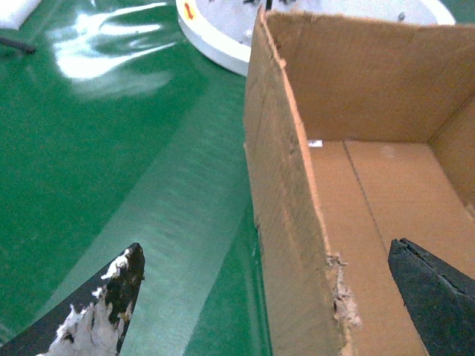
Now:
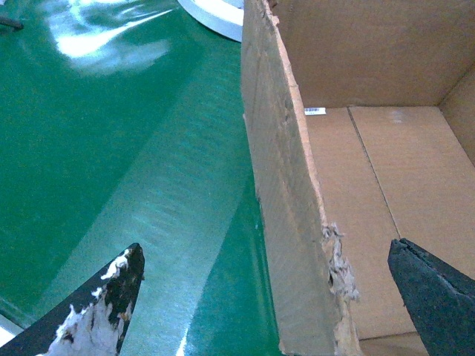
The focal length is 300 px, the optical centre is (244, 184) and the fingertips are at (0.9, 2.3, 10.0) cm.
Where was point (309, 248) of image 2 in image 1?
[312, 275]
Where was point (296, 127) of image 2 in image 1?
[301, 162]
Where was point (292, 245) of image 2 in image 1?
[293, 273]
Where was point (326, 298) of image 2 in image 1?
[330, 324]
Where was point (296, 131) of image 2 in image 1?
[301, 165]
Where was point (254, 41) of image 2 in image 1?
[260, 79]
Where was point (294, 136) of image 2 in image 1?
[299, 170]
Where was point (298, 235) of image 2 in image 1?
[301, 263]
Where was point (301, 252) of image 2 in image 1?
[303, 279]
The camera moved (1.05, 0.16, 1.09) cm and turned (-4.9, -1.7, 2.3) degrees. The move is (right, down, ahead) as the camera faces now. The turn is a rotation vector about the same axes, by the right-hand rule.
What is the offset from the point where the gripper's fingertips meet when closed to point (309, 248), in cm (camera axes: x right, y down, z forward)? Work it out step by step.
In image 1: (312, 275)
Lens distortion: small
With the camera's turn undone = (312, 275) rotated by (4.9, 1.7, -2.3) degrees = (323, 245)
Parallax in x = 323 − 309 = 14 px
Pixels from centre = 323 − 244 = 79 px
Depth = (focal length × move right − pixels from centre × move ahead) / parallax = (300 × 1.05 − 79 × 1.09) / 14 = (315 − 86.11) / 14 = 228.89 / 14 = 16.3 cm
Right of the camera = (x − centre x) × depth / focal length = (309 − 244) × 16.3 / 300 = 3.5 cm
Down from the camera = (y − centre y) × depth / focal length = (248 − 184) × 16.3 / 300 = 3.5 cm
From the fingertips = (right, down, depth) − fingertips = (3.5, 3.5, 16.3) − (0.9, 2.3, 10.0) = (2.6, 1.2, 6.3) cm
Between the fingers? no
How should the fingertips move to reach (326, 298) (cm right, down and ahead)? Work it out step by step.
In image 1: (330, 324)
Lens distortion: small
With the camera's turn undone = (330, 324) rotated by (4.9, 1.7, -2.3) degrees = (341, 291)
Parallax in x = 341 − 326 = 15 px
Pixels from centre = 341 − 244 = 97 px
Depth = (focal length × move right − pixels from centre × move ahead) / parallax = (300 × 1.05 − 97 × 1.09) / 15 = (315 − 105.73) / 15 = 209.27 / 15 = 14.0 cm
Right of the camera = (x − centre x) × depth / focal length = (326 − 244) × 14.0 / 300 = 3.8 cm
Down from the camera = (y − centre y) × depth / focal length = (298 − 184) × 14.0 / 300 = 5.3 cm
From the fingertips = (right, down, depth) − fingertips = (3.8, 5.3, 14.0) − (0.9, 2.3, 10.0) = (2.9, 3.0, 4.0) cm
Between the fingers? no
